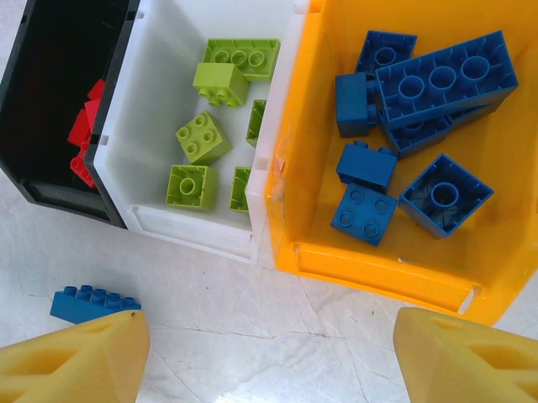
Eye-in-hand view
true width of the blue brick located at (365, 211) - 3 centimetres
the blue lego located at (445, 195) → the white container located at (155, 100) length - 20 centimetres
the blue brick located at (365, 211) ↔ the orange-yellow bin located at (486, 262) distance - 7 centimetres
